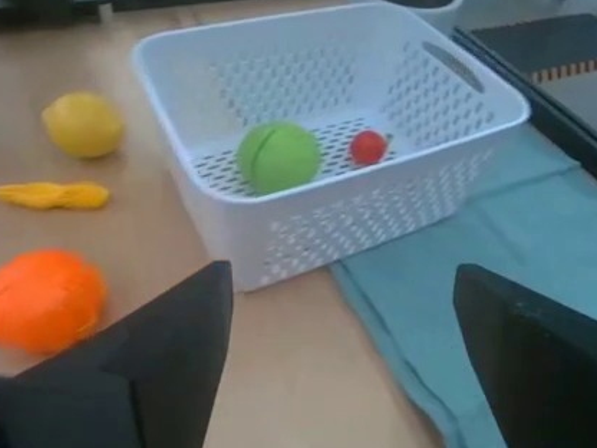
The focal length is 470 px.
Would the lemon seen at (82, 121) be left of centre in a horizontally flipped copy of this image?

no

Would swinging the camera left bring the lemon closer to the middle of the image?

yes

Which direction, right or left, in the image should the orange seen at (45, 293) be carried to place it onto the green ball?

right

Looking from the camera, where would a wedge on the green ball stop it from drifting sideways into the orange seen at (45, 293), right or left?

left

